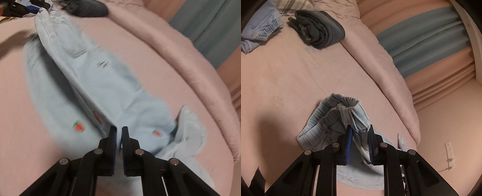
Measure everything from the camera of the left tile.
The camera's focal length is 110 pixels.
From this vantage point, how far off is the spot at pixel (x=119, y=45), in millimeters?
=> 339 mm
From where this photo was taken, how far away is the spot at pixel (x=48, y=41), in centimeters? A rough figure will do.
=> 14 cm
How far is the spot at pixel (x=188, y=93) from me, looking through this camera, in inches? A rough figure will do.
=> 15 in
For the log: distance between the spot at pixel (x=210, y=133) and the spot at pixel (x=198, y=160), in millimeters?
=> 163 mm
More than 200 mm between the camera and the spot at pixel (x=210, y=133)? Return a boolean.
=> True
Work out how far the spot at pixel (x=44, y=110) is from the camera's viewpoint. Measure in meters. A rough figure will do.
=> 0.14 m
